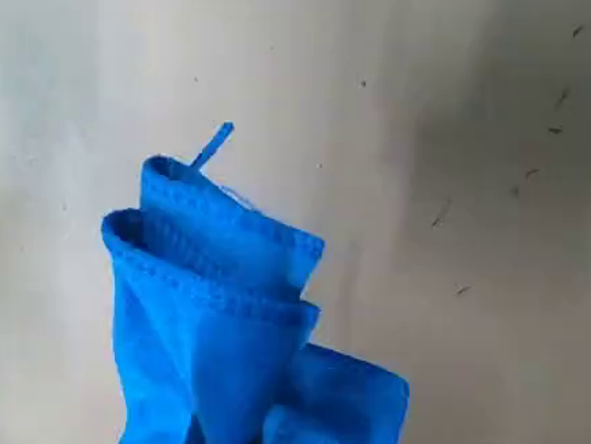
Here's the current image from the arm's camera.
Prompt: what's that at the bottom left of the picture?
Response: it's a bunched-up piece of blue fabric with stitched edges.

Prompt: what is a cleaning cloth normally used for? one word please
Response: wiping

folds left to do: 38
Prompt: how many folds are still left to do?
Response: 38 folds

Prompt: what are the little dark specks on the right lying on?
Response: the pale, greyish surface

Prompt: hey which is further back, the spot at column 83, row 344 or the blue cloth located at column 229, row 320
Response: The spot at column 83, row 344.

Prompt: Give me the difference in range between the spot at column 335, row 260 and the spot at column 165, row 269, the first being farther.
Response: About 243 mm.

